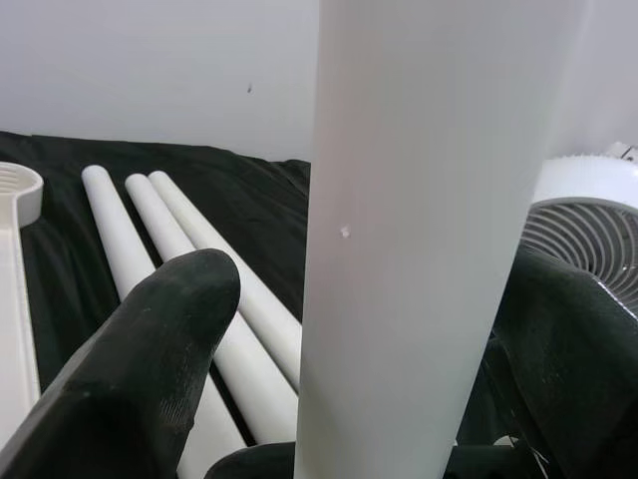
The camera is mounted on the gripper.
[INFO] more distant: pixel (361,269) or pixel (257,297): Pixel (257,297).
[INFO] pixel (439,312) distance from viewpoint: 67 millimetres.
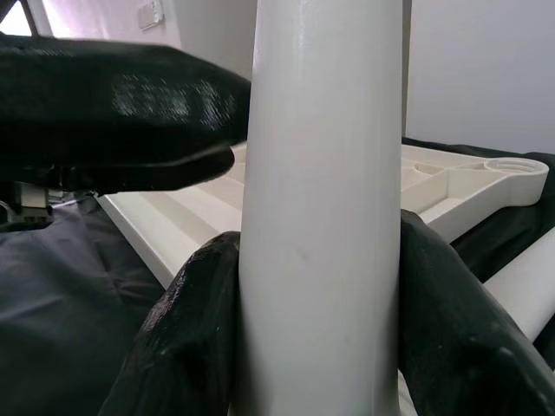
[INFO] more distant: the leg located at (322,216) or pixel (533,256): Pixel (533,256).
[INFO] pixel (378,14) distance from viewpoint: 72 millimetres.
